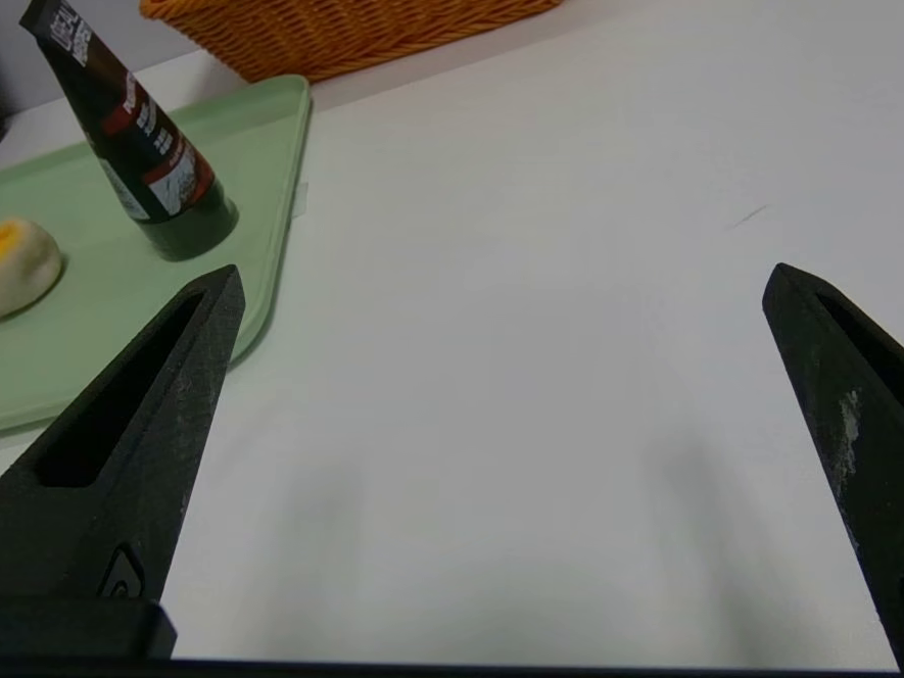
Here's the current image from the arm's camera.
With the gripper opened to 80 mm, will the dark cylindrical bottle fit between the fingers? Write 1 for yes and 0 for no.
1
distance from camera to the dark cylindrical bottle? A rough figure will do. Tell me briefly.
Depth: 307 mm.
